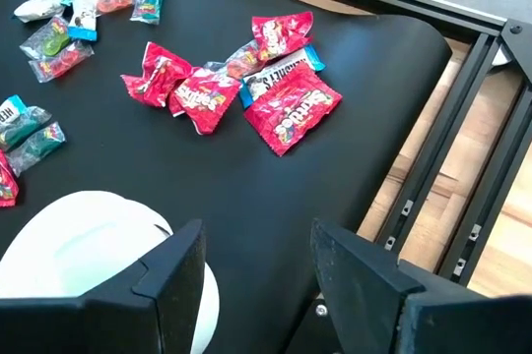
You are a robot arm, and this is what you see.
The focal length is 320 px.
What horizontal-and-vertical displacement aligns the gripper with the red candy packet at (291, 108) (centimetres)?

Go 4.7 centimetres right and 0.7 centimetres up.

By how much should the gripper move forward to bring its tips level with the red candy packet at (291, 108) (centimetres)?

Something like 22.6 centimetres.

